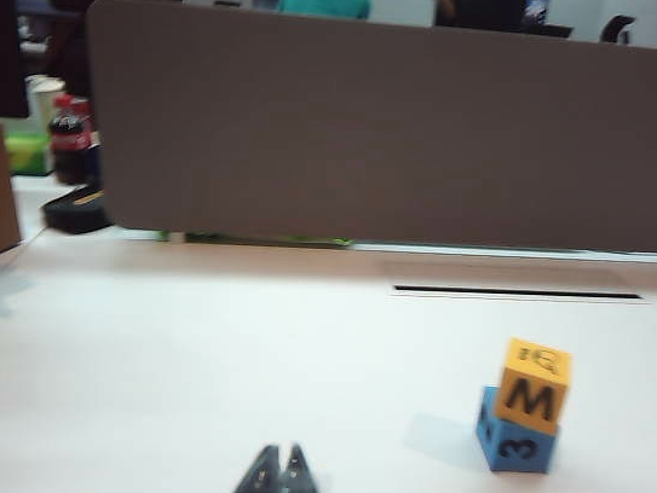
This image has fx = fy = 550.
### So how far away from us is the spot at pixel (x=126, y=349) in this picture?
[A] 1142 mm
[B] 578 mm
[B]

### How much further from the camera does the spot at pixel (x=600, y=75) appear to be than the spot at pixel (x=174, y=407)?
[A] 74 mm
[B] 38 mm
[C] 273 mm
[D] 142 mm
[C]

### Give me the depth of the spot at pixel (x=509, y=284).
[A] 808 mm
[B] 3549 mm
[C] 386 mm
[D] 1694 mm
[A]

### How far away from the viewer does the spot at pixel (x=500, y=244) sit?
[A] 462 mm
[B] 880 mm
[C] 242 mm
[D] 127 mm
[B]

### Which of the spot at pixel (x=143, y=21) and the spot at pixel (x=411, y=17) is at the greater distance from the camera?
[A] the spot at pixel (x=411, y=17)
[B] the spot at pixel (x=143, y=21)
[A]

### Next, the distance between the spot at pixel (x=126, y=349) and the spot at pixel (x=500, y=244).
[A] 584 mm
[B] 249 mm
[C] 381 mm
[A]

### Distance of the spot at pixel (x=174, y=407) relative to the spot at pixel (x=509, y=284)?
[A] 518 mm
[B] 859 mm
[A]

